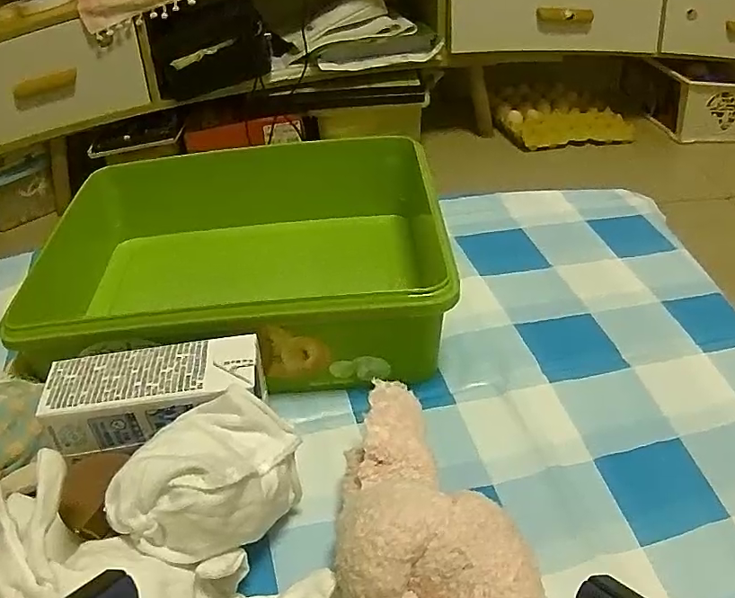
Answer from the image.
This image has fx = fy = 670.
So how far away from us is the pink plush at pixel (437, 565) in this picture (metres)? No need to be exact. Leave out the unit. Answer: 0.22
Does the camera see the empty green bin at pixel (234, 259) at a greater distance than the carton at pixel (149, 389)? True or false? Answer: True.
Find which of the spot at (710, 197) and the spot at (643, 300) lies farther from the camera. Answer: spot at (710, 197)
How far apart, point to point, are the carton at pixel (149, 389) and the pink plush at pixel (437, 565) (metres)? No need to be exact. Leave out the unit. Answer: 0.15
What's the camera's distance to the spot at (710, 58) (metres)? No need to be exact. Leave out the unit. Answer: 1.29
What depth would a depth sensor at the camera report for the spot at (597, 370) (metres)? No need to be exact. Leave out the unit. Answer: 0.37
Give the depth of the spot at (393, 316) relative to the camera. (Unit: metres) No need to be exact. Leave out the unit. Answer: 0.33
